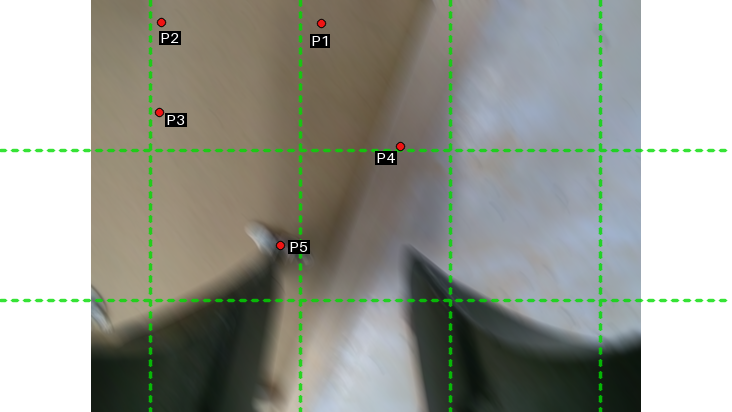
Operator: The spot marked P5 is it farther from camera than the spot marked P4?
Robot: yes
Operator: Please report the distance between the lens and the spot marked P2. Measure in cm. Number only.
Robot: 11.0
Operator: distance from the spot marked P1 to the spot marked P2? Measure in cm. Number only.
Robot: 5.0
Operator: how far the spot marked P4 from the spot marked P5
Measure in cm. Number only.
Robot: 6.2
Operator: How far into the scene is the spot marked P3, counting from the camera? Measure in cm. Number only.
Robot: 12.3
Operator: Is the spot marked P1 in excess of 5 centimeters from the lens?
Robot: yes
